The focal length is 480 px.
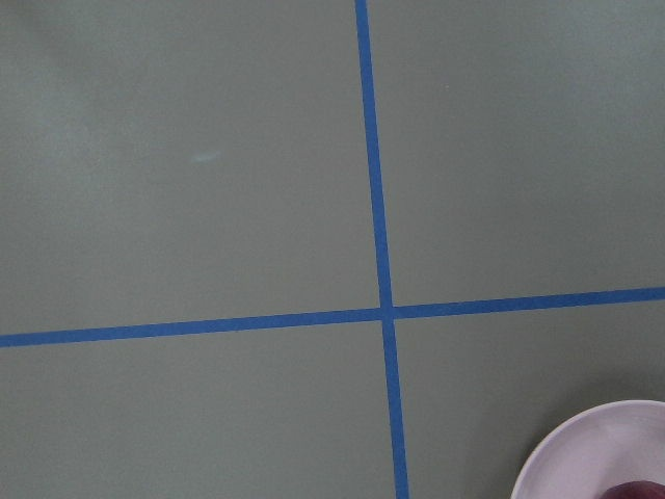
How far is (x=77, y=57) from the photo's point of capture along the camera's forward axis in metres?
0.426

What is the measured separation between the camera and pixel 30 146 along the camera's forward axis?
419 mm

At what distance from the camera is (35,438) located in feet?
1.289

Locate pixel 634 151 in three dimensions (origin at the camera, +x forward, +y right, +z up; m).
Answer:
(0.396, 0.249, 0.083)

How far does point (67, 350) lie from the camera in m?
0.399

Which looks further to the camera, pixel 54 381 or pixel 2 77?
pixel 2 77

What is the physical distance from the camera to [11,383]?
0.398 meters

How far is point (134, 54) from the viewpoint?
1.391 ft

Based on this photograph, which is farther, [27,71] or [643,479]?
[27,71]

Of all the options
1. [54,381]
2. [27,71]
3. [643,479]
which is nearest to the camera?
[643,479]

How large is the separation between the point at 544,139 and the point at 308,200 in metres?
0.203

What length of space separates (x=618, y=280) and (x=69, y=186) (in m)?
0.463

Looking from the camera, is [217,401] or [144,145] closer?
[217,401]

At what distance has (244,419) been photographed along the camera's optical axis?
387 millimetres

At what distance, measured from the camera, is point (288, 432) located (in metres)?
0.385

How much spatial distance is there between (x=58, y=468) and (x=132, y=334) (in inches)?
4.82

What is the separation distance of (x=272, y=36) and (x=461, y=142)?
0.616ft

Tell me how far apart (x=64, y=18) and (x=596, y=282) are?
0.512 metres

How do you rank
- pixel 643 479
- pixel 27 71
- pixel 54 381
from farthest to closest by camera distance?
pixel 27 71 > pixel 54 381 > pixel 643 479

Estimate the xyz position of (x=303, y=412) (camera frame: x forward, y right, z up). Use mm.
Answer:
(386, -23, -129)

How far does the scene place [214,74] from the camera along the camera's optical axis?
41.9 cm

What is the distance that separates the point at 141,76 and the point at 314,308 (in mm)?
252

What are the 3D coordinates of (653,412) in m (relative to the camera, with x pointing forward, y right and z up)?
(0.356, 0.238, -0.119)
